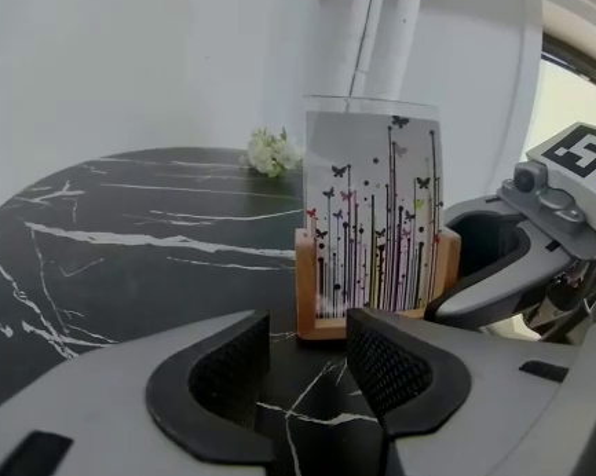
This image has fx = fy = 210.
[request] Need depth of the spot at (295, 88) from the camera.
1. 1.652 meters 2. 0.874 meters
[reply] 2
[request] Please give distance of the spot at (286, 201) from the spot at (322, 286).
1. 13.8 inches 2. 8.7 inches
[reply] 2
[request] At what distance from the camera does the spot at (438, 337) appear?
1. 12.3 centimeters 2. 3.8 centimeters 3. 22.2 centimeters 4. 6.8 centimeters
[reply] 4
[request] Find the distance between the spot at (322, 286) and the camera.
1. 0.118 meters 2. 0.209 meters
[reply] 1
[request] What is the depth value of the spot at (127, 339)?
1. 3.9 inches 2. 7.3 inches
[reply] 1
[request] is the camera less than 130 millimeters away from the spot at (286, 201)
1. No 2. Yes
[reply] 1
